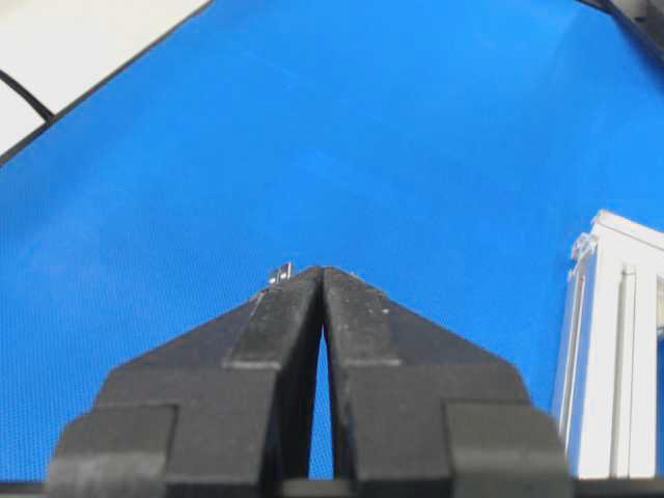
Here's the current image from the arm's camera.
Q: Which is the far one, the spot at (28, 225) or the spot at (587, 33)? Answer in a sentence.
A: That's the spot at (587, 33).
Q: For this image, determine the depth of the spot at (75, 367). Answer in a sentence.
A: I'd estimate 24.2 cm.
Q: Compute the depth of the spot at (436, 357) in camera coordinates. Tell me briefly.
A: Maybe 9.8 cm.
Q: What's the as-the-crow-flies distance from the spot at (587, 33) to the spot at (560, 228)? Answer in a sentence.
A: They're about 23.2 cm apart.
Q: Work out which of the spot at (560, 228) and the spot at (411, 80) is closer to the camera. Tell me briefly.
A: Closer: the spot at (560, 228)
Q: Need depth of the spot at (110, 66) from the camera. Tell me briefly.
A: 36.5 cm, roughly.
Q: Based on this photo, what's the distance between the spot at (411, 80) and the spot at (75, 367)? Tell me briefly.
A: Straight line: 26.7 cm.
